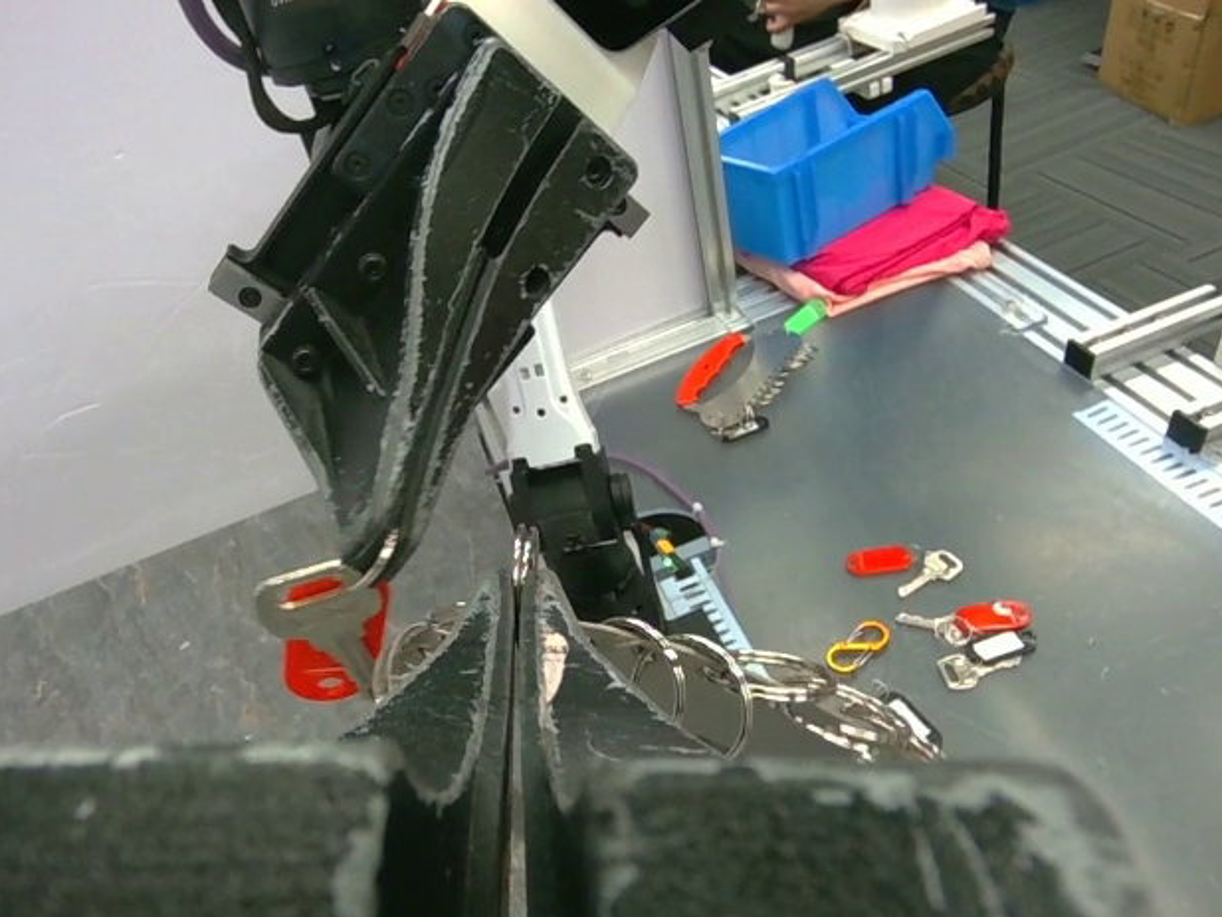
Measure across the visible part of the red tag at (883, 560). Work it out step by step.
True size: about 5.5 cm
Opposite edges: (846, 565), (918, 556)
Size in pixels = sqrt((918 - 846)^2 + (565 - 556)^2) = 73 px
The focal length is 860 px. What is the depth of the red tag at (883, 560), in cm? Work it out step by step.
Distance from the camera = focal length * true size / size in pixels = 860 * 5.5 / 73 = 64.8 cm
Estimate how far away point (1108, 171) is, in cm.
233.9
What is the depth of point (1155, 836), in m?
0.476
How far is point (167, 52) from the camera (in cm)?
67.3
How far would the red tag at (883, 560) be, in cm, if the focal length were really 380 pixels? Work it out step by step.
Distance from the camera = focal length * true size / size in pixels = 380 * 5.5 / 73 = 28.6 cm
